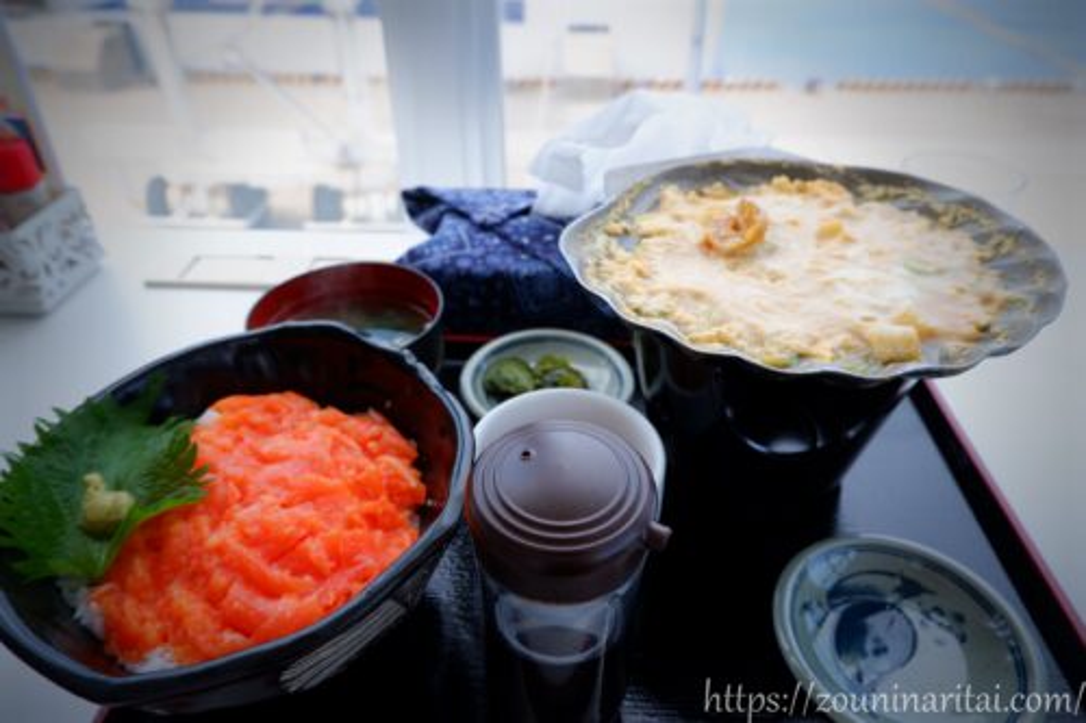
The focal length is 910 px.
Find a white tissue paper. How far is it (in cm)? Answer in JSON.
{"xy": [633, 144], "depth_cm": 49.8}
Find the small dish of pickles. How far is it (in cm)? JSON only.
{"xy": [541, 368], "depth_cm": 42.2}
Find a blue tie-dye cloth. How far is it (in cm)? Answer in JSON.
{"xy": [500, 263], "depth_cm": 46.2}
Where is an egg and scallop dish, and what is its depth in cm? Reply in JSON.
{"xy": [800, 272], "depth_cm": 38.5}
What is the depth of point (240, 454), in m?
0.333
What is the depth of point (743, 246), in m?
0.395
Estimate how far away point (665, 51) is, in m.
0.591
